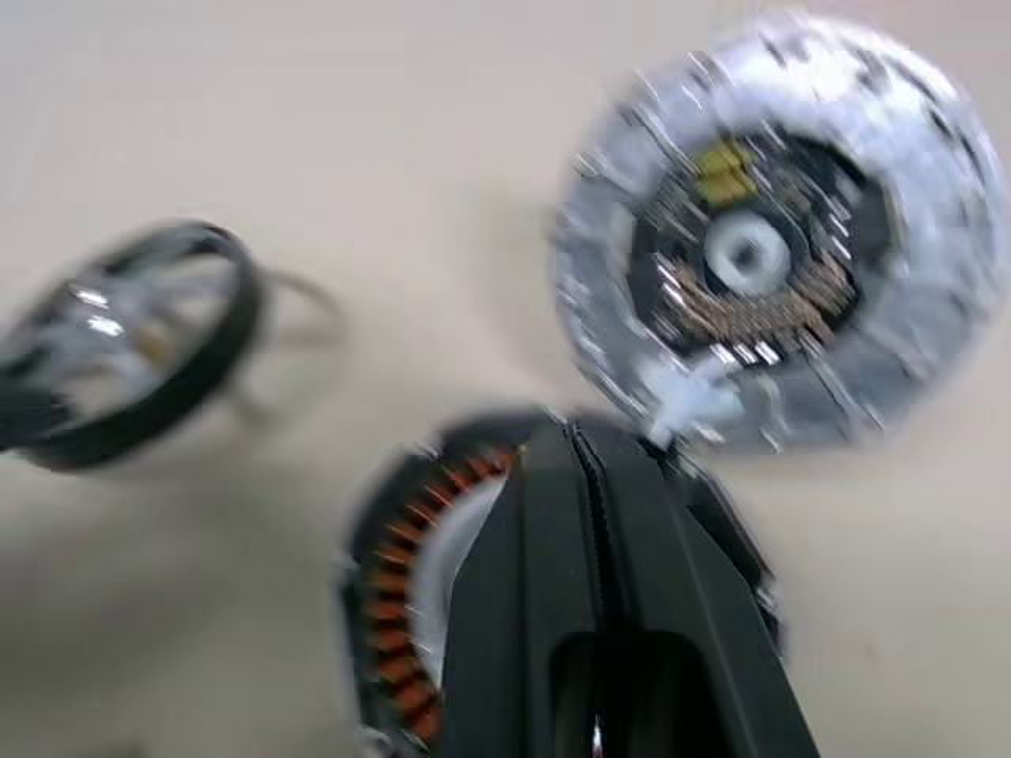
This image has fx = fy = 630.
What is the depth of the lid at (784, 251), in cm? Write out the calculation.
Real span ≈ 8.9 cm
Endpoints: (689, 59), (873, 432)
Apparent span = √((873 − 689)² + (432 − 59)²) = 416 px
Depth = focal length × real span / apparent span = 630 × 8.9 / 416 = 13.5 cm
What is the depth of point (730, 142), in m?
0.136
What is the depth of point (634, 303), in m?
0.152
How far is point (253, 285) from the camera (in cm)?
17.3
